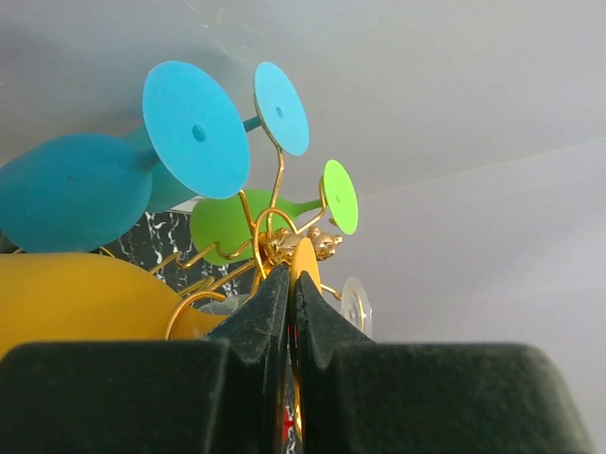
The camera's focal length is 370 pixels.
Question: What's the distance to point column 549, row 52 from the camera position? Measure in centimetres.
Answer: Approx. 38.5 cm.

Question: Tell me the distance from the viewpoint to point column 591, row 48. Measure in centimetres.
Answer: Approx. 38.8 cm.

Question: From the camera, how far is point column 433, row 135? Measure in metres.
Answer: Approx. 0.562 m.

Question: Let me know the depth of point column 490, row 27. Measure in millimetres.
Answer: Approx. 337 mm.

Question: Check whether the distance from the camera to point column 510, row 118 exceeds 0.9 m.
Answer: No.

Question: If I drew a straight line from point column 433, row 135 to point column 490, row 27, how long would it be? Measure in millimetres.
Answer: Approx. 231 mm.

